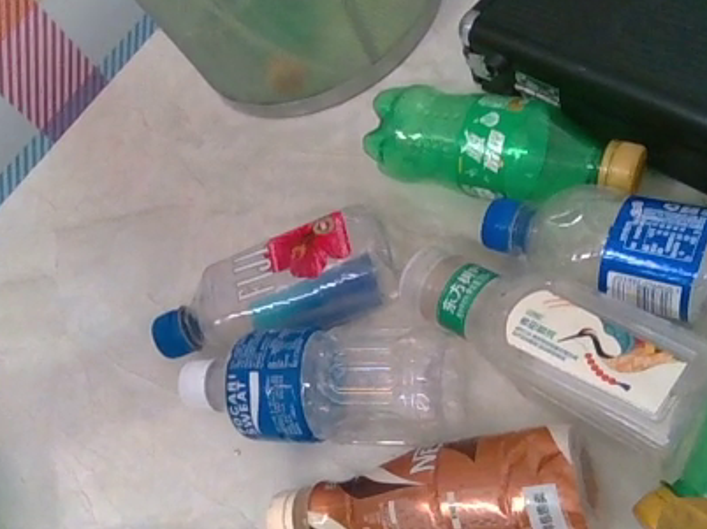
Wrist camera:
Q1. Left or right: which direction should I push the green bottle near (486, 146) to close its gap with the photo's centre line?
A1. left

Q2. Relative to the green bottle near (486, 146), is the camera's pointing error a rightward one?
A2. no

